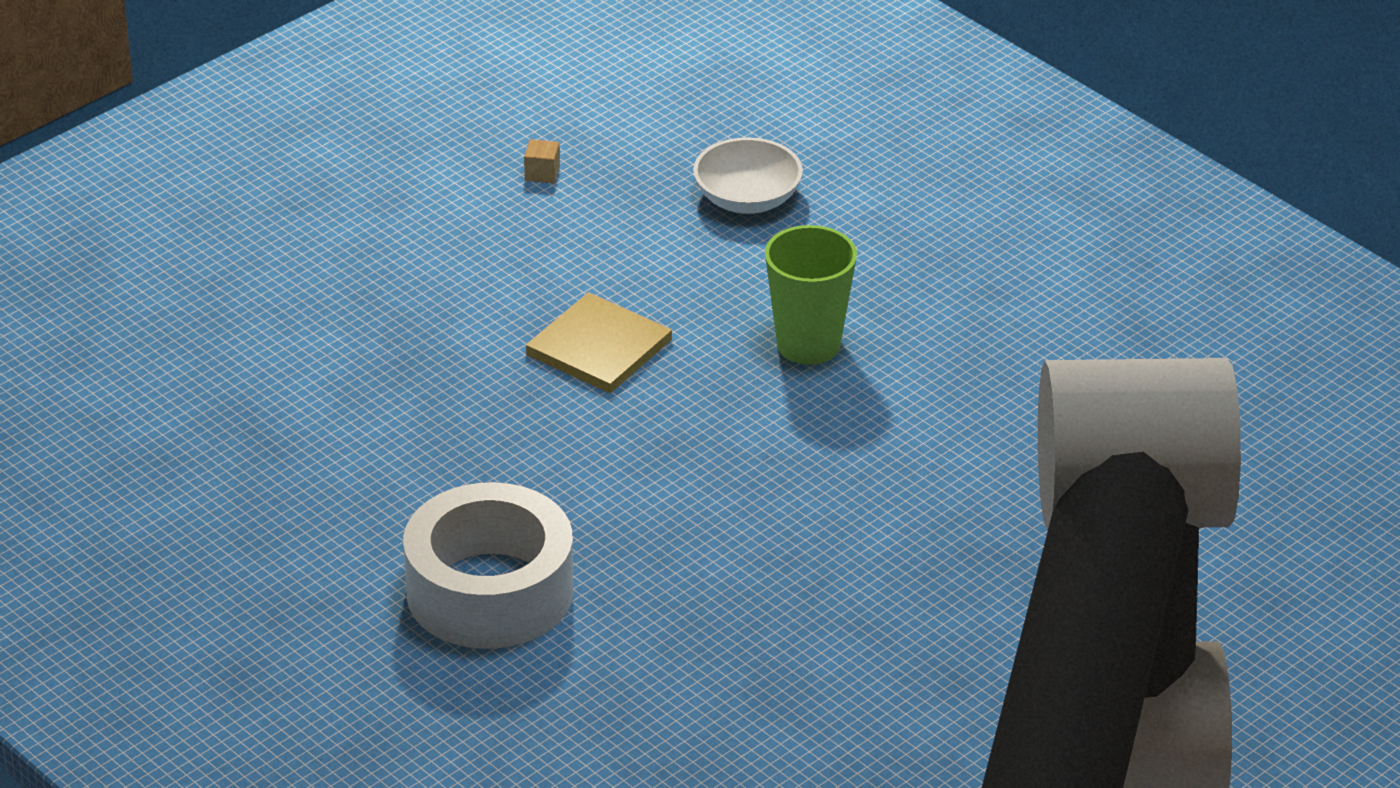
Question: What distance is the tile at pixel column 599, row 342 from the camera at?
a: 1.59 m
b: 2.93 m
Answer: b

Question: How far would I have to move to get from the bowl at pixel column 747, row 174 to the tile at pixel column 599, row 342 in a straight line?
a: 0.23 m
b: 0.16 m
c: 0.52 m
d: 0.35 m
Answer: a

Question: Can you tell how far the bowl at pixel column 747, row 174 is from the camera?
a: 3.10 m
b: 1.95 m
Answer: a

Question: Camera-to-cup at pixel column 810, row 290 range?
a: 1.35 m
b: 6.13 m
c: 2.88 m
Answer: c

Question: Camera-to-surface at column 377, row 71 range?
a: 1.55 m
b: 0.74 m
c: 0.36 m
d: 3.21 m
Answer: d

